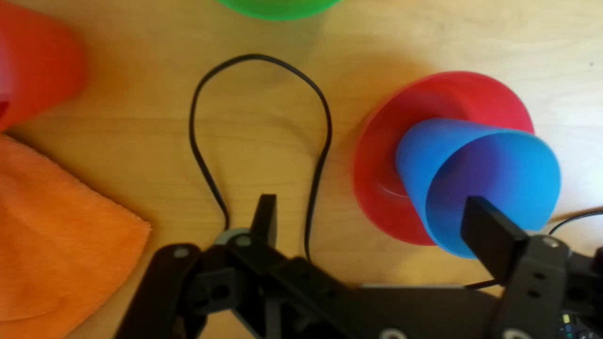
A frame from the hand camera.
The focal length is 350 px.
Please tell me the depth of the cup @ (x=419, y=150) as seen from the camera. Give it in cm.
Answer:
Around 23 cm.
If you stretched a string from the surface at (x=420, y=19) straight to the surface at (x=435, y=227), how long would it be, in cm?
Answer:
Looks like 14 cm.
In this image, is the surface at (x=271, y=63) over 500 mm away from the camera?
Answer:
No.
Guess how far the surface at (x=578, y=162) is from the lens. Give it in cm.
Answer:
I'd say 28 cm.
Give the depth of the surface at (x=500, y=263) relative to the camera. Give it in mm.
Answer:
Estimated at 131 mm.
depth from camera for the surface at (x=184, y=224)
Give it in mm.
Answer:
The surface at (x=184, y=224) sits about 286 mm away.
